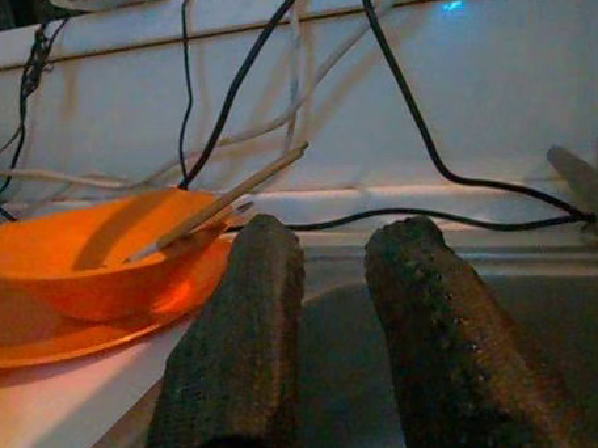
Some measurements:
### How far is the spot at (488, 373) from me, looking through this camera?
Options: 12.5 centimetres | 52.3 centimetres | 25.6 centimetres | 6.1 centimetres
6.1 centimetres

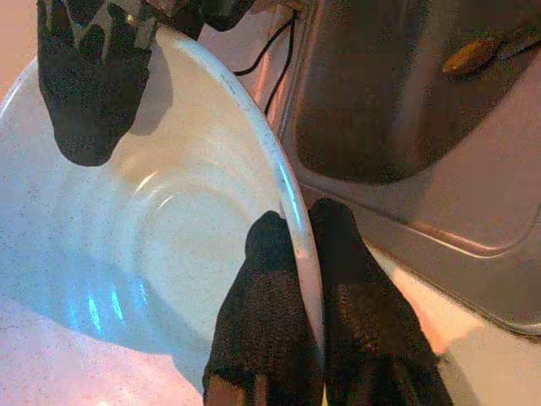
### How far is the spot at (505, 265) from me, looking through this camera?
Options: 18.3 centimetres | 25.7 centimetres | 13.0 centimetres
13.0 centimetres

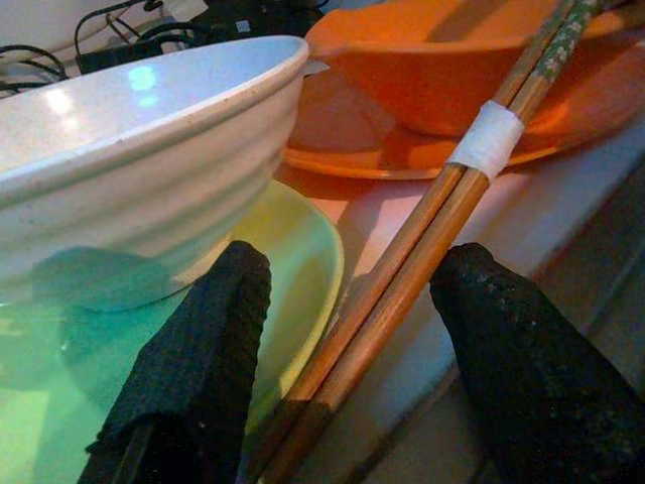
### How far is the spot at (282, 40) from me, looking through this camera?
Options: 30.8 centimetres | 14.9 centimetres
14.9 centimetres

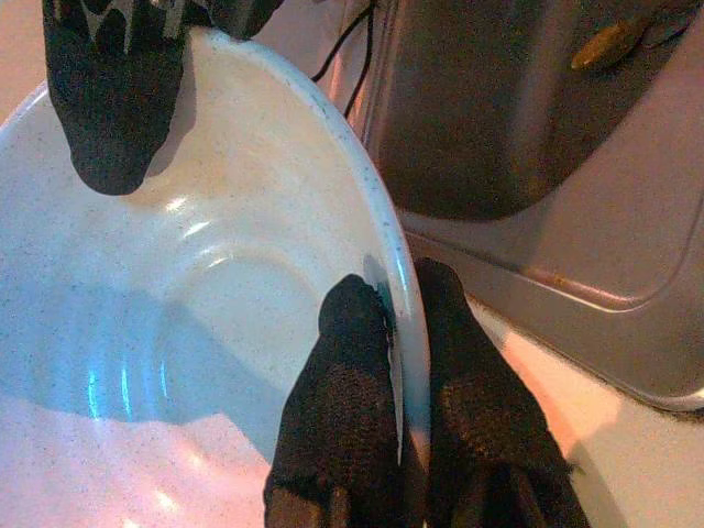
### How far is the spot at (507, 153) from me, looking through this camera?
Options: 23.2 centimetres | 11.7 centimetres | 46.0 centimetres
46.0 centimetres

